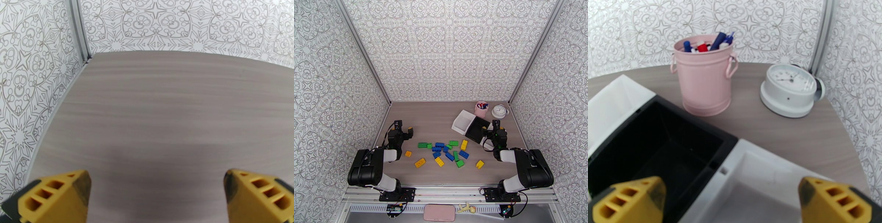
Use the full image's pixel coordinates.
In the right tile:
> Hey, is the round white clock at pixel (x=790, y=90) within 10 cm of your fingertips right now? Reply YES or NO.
NO
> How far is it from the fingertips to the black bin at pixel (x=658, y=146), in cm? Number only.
15.8
